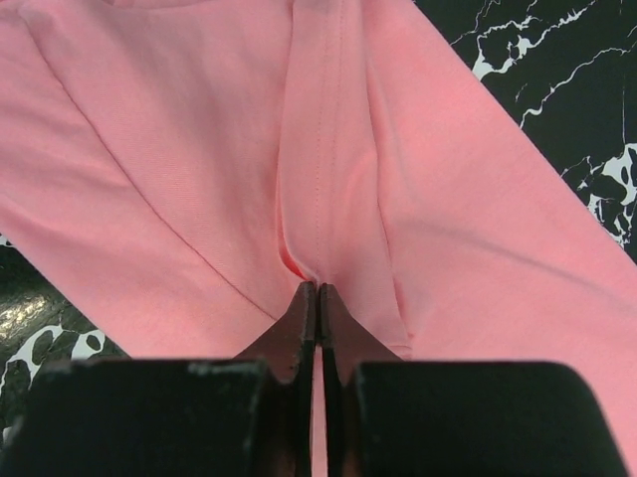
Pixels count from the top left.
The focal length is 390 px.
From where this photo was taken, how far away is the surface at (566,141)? Roughly 21 cm.
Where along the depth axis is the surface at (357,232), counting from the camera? Roughly 17 cm.
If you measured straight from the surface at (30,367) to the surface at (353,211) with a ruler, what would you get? Roughly 15 cm.
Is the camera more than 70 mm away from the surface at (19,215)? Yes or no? Yes.
